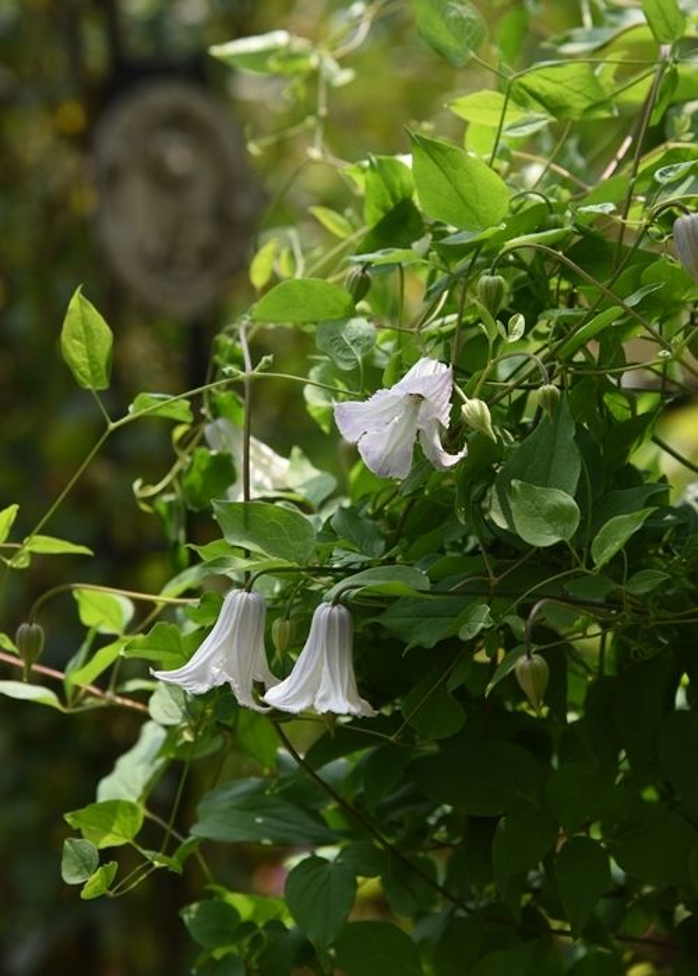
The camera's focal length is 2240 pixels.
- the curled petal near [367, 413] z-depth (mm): 738
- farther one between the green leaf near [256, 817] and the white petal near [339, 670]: green leaf
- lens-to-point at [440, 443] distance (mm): 725
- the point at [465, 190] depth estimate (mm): 763
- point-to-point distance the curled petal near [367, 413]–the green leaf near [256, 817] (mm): 204
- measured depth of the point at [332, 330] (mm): 799
